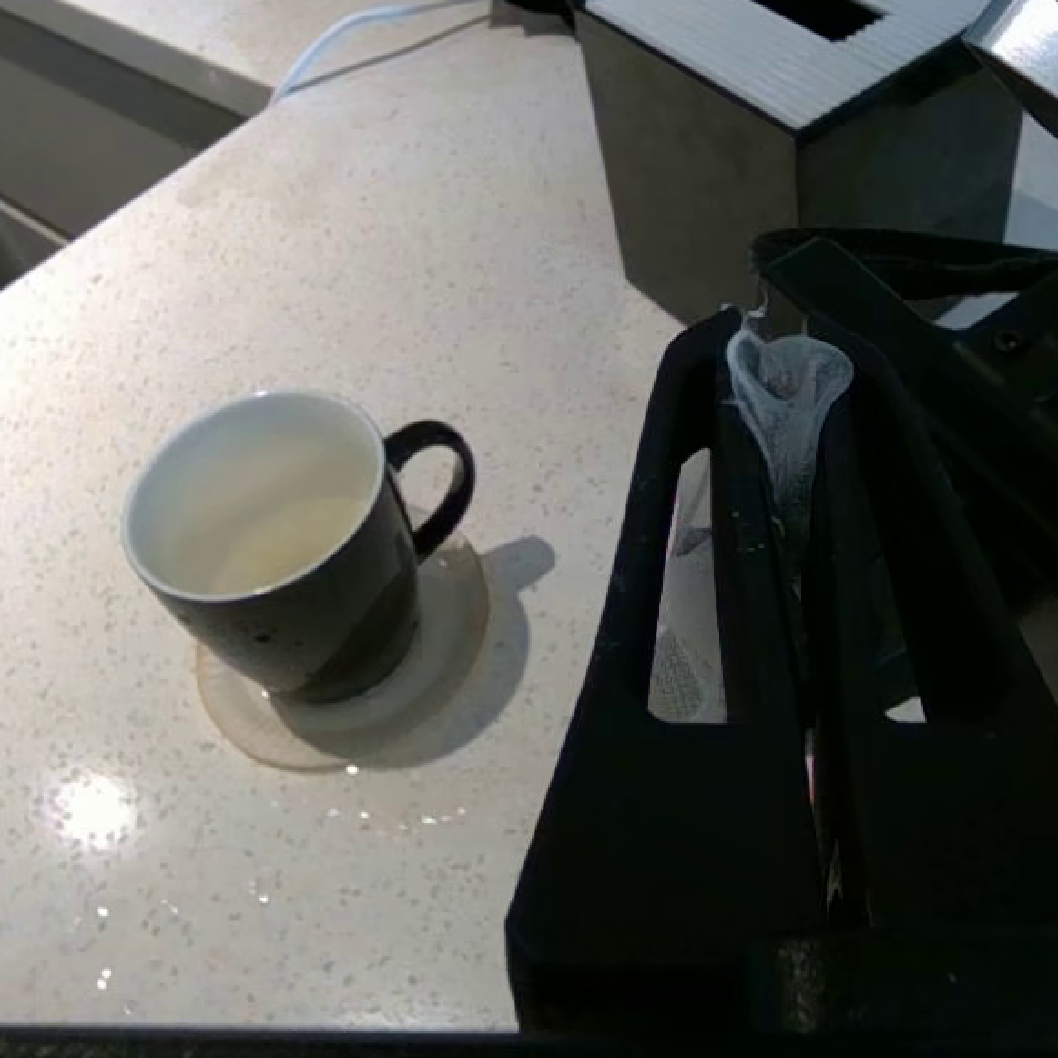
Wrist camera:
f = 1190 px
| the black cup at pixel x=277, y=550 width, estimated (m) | 0.100 |
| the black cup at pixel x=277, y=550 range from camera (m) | 0.413 |
